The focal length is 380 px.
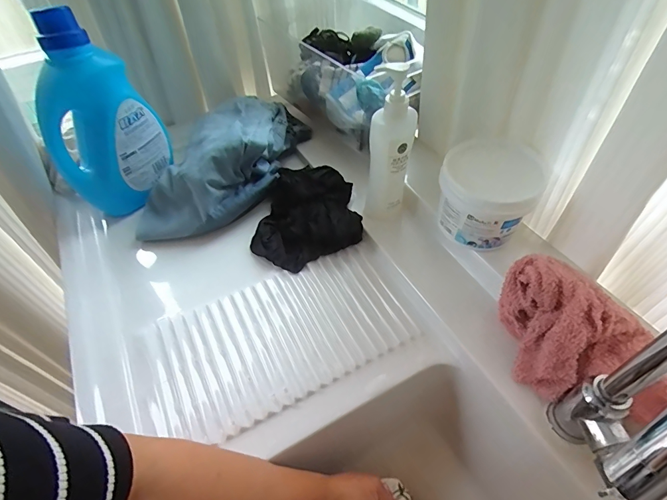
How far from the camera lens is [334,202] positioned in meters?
0.610

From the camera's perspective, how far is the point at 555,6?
1.275 feet

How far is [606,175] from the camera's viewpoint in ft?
1.368

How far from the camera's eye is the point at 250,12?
0.699 metres

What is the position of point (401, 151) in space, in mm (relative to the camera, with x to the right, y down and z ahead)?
(93, -135, 525)

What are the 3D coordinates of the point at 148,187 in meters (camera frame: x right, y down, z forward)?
(-0.322, -0.110, 0.668)

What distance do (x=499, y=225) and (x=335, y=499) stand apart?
0.374 m

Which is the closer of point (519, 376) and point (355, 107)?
point (519, 376)

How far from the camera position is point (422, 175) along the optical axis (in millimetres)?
748

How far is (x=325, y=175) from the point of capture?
2.119 ft

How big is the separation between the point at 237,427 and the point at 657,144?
1.685 feet

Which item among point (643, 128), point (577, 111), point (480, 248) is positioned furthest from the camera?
point (480, 248)

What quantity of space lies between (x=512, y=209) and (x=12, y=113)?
0.766 meters

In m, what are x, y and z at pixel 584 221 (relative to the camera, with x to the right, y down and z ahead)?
(0.307, -0.035, 0.468)

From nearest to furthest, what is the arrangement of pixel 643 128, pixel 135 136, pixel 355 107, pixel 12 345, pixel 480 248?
1. pixel 643 128
2. pixel 480 248
3. pixel 135 136
4. pixel 355 107
5. pixel 12 345

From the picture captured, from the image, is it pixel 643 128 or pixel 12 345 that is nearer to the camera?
pixel 643 128

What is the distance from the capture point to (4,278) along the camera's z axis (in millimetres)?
783

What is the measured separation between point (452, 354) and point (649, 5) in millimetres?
403

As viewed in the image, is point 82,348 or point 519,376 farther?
point 82,348

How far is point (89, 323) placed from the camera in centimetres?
87.7

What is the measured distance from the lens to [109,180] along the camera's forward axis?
62.9cm

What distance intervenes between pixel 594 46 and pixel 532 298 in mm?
264

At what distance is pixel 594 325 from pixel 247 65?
2.505 ft
